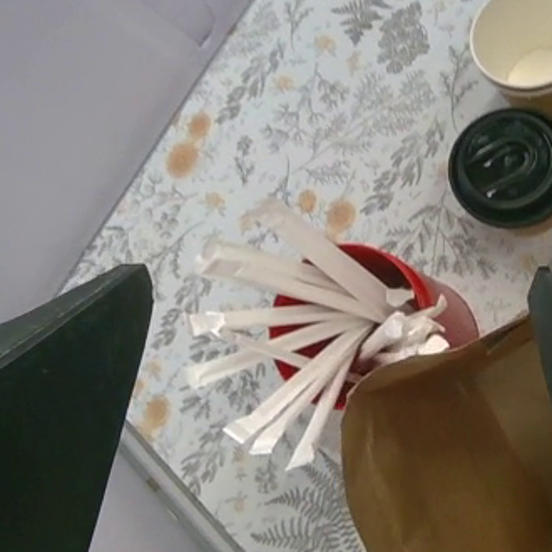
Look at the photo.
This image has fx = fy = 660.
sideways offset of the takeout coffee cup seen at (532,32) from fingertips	right: 13.4 cm
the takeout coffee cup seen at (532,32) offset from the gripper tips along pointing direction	31.6 cm
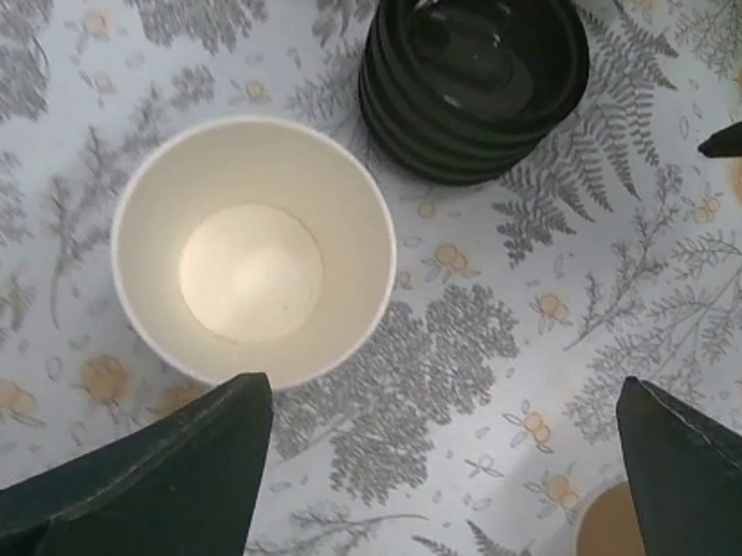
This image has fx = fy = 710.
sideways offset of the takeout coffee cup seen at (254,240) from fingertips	left: 8.3 cm
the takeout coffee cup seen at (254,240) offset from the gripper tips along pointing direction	13.3 cm
